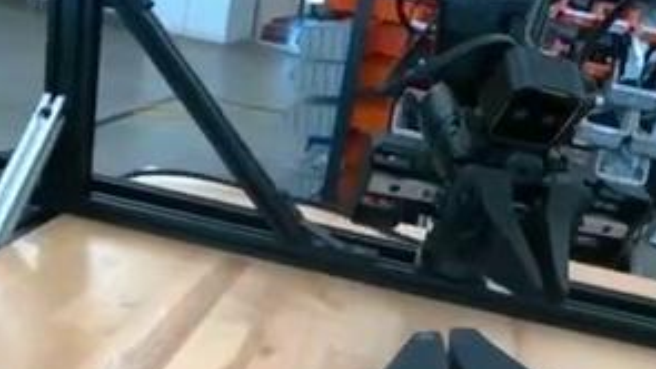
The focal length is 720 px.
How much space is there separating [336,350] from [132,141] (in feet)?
9.762

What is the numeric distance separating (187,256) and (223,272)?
0.040 meters

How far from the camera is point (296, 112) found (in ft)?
9.505

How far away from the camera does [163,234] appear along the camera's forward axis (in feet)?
2.178

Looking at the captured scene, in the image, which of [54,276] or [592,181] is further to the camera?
[54,276]

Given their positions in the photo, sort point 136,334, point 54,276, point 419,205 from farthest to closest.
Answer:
point 54,276 > point 136,334 > point 419,205

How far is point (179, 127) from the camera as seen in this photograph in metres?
3.634

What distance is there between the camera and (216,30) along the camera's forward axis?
5.136 meters

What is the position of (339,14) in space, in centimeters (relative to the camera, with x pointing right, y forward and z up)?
(4.5, 264.9, 61.0)

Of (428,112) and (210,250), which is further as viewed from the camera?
(210,250)

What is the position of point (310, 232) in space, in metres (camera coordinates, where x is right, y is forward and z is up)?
(-0.015, 0.650, -0.044)

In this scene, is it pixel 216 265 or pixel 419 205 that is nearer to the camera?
pixel 419 205

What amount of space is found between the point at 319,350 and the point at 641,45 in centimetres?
179.2

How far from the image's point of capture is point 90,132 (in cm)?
65.8

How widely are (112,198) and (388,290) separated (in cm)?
27.2

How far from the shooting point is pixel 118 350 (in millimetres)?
470

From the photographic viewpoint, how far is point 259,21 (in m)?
5.244

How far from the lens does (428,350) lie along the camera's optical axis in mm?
92

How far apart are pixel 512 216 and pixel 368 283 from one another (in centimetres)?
26.8

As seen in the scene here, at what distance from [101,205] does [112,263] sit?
0.322ft

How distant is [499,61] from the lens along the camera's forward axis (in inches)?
16.59

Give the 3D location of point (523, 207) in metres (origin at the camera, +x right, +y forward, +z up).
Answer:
(0.116, 0.421, -0.014)

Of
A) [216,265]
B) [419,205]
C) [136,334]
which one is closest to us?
[419,205]
